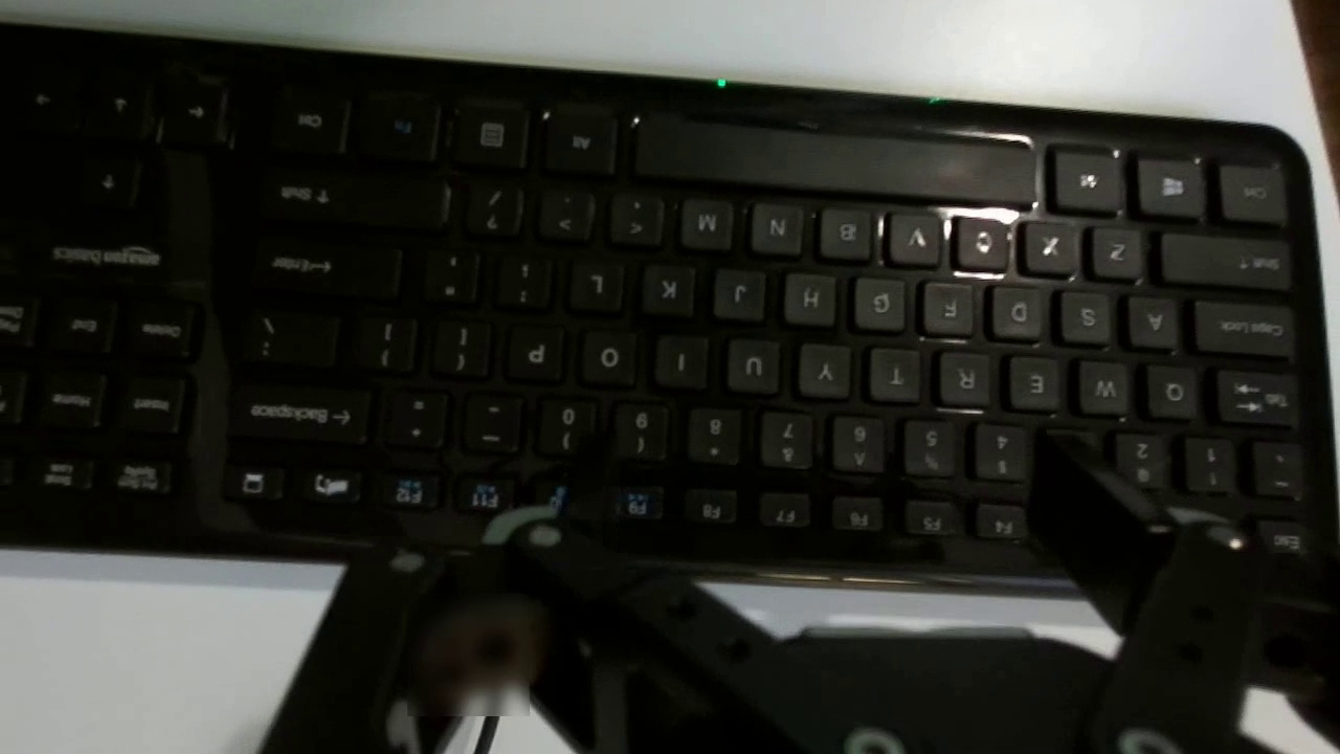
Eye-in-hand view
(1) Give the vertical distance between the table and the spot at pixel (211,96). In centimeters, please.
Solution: 1.6
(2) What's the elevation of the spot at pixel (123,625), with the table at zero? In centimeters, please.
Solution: 0.0
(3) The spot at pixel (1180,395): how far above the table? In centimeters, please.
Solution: 2.0
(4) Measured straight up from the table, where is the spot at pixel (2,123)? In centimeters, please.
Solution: 1.7
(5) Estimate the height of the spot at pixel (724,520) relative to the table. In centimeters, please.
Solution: 2.1
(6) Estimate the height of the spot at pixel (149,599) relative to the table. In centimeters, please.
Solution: 0.0
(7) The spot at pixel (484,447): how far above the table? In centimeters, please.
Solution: 2.1
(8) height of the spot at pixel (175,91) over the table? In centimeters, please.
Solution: 1.7
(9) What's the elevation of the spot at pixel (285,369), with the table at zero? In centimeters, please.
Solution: 1.8
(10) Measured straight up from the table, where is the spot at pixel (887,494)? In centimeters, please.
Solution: 2.0
